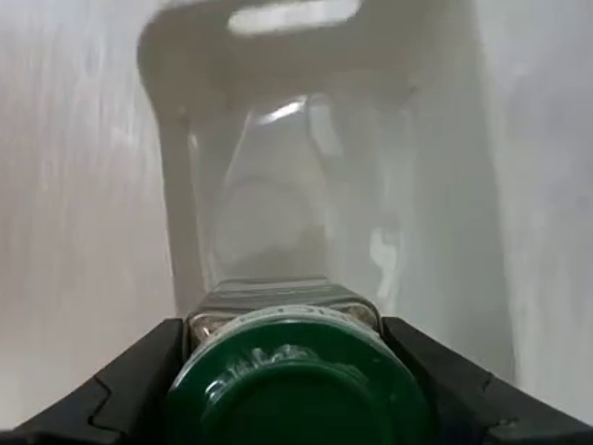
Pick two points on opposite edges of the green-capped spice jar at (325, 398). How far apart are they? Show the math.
True span ≈ 3.9 cm
Edge pixels: (167, 398), (423, 398)
Span in the image = 423 - 167 = 256 px
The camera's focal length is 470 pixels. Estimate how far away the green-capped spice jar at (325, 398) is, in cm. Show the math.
Depth = focal length × true span / span in the image = 470 × 3.9 / 256 = 7.2 cm
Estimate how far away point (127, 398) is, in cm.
6.7
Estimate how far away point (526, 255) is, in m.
0.25
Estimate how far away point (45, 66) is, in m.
0.28
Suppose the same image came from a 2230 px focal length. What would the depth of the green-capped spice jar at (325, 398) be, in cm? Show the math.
Depth = focal length × true span / span in the image = 2230 × 3.9 / 256 = 34.0 cm
